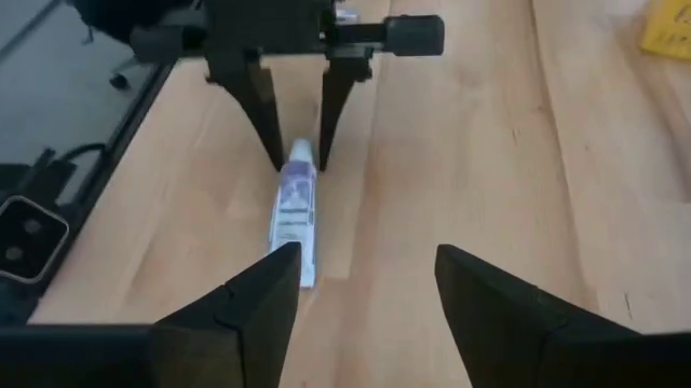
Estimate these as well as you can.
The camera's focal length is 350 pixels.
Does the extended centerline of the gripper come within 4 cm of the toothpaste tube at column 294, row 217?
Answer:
nope
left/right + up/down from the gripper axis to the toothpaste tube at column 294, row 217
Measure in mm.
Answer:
Shift 41 mm to the left and 35 mm down.
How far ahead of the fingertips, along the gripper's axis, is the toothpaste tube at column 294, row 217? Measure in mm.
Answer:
I'd say 110 mm.
